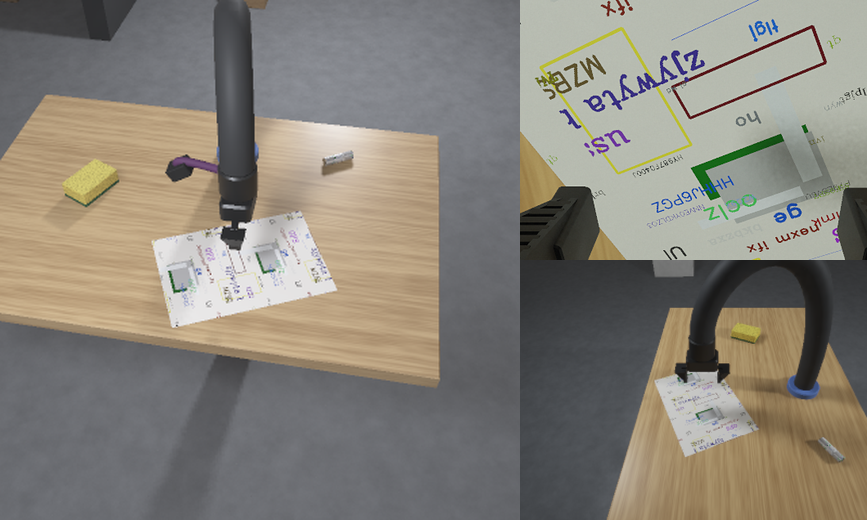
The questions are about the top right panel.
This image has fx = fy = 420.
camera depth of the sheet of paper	213 mm
